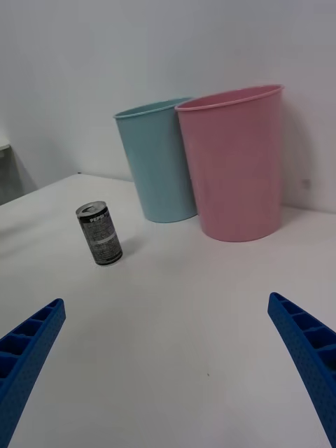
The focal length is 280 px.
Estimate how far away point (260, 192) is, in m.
0.42
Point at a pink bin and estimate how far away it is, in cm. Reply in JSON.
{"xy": [234, 155], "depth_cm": 39.1}
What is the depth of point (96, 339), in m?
0.34
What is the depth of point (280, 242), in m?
0.44
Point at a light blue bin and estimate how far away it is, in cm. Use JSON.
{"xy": [153, 145], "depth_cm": 49.7}
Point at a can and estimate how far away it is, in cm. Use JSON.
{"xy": [96, 221], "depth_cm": 44.2}
